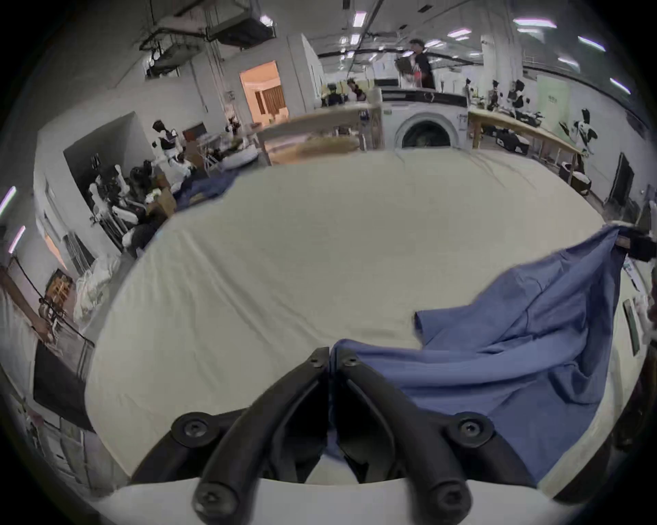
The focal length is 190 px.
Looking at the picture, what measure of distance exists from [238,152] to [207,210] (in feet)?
10.404

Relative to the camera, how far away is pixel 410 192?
441 millimetres

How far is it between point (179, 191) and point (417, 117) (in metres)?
3.480

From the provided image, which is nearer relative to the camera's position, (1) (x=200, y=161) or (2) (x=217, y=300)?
(2) (x=217, y=300)

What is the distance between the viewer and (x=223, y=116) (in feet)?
12.464

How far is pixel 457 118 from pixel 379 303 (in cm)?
133.1

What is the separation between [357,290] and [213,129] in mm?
6214

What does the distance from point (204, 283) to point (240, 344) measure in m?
0.176

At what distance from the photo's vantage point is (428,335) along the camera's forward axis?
0.210 meters

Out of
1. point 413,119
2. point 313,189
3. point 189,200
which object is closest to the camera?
point 313,189

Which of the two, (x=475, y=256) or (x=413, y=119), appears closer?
(x=475, y=256)

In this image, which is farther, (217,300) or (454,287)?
(217,300)

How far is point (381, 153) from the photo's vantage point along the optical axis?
0.696 meters

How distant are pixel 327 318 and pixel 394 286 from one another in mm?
107

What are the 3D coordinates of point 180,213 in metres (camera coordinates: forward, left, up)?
(0.665, 0.637, 0.215)

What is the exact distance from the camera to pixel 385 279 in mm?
285

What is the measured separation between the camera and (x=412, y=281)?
27.2 centimetres

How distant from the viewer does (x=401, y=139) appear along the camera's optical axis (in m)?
1.002

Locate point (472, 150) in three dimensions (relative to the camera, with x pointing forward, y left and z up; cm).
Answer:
(64.2, -66.4, 52.0)

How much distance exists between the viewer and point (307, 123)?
102.1cm

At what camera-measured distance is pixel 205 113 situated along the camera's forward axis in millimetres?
3602

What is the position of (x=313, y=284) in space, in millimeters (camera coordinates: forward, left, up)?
(303, 25, -33)

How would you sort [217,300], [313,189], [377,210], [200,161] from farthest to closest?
[200,161] → [313,189] → [377,210] → [217,300]
